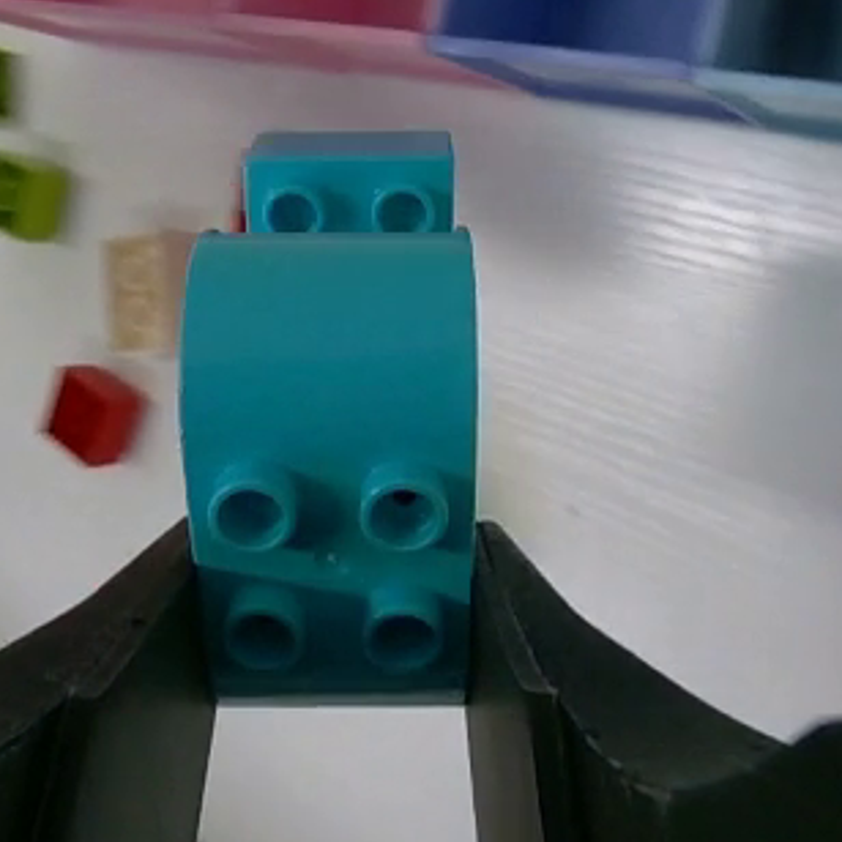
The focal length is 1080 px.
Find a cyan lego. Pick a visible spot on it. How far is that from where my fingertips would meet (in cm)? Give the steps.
Where the fingertips would meet: pixel (342, 537), depth ≈ 14.9 cm
Cyan lego: pixel (326, 392), depth ≈ 11.6 cm
Forward = object depth - fingertip depth = 11.6 - 14.9 = -3.3 cm
Right of the fingertips ≈ 0.0 cm
Down from the fingertips ≈ -2.0 cm
Straight-line distance = √(forward² + right² + down²) = √((-3.3)² + 0.0² + (-2.0)²) = 3.9 cm
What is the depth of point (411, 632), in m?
0.13
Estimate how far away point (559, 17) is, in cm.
33.3
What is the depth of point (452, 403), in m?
0.12
